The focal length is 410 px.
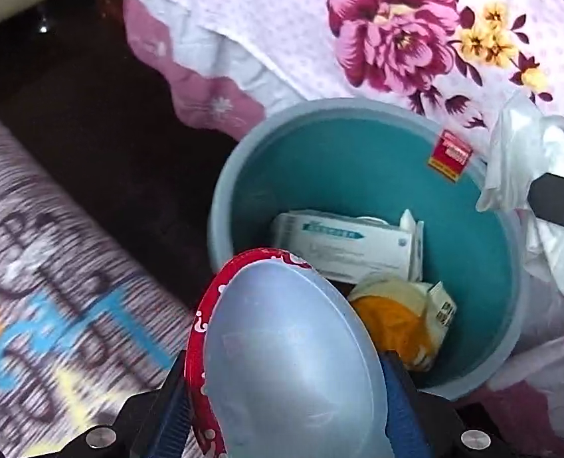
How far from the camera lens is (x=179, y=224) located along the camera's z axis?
2.565 ft

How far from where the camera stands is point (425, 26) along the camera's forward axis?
0.896ft

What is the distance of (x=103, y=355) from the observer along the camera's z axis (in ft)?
0.476

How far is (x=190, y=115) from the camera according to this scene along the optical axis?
596mm

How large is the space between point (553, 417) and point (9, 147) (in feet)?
1.964

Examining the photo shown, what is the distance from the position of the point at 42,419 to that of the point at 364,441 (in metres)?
0.123

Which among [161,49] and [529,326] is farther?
[161,49]

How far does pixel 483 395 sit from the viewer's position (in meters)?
0.423

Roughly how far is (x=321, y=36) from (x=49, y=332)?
325 millimetres

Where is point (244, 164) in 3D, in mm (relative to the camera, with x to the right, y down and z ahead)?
(-25, -43, 268)

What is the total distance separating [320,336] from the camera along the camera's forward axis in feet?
0.345

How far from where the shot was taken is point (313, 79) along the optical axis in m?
0.375

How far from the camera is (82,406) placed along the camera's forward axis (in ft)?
0.442

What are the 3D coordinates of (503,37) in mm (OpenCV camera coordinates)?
(158, -142, 241)

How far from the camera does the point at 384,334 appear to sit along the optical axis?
27.5 centimetres

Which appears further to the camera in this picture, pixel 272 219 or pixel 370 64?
pixel 272 219

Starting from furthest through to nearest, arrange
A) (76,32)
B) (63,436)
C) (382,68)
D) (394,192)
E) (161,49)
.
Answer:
1. (76,32)
2. (161,49)
3. (394,192)
4. (382,68)
5. (63,436)

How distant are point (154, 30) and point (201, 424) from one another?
60.4 cm

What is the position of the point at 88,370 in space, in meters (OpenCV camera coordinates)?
(-0.077, 0.054, 0.141)

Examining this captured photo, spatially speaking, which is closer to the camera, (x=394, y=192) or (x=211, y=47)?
(x=394, y=192)

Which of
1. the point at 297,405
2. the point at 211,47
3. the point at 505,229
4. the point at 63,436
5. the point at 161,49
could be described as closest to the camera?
the point at 297,405

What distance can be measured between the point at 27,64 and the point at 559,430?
4.496 ft

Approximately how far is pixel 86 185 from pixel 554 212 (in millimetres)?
831
